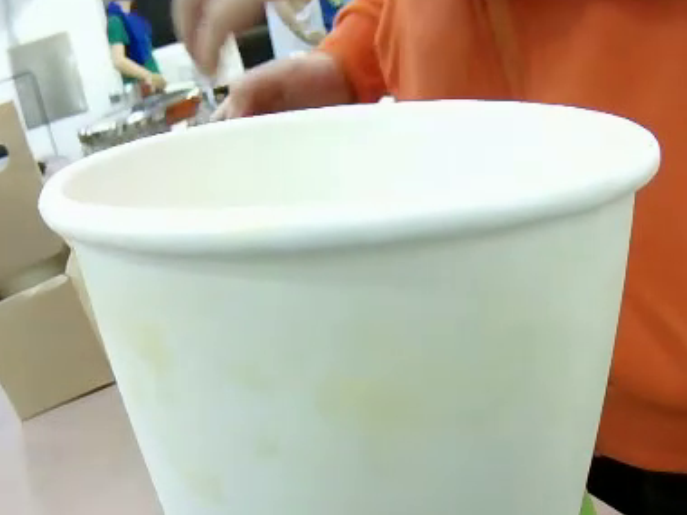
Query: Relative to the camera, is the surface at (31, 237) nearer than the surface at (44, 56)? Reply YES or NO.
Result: YES
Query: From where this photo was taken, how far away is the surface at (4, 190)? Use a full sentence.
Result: The surface at (4, 190) sits 0.5 m from the camera.
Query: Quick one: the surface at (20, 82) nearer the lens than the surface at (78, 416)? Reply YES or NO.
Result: NO
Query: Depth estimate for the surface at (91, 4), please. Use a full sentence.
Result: Measured from the camera, the surface at (91, 4) is 5.8 m away.
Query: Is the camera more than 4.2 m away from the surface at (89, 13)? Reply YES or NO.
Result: YES
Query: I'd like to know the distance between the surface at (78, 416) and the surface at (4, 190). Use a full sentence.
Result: The distance separating the surface at (78, 416) and the surface at (4, 190) is roughly 0.2 m.
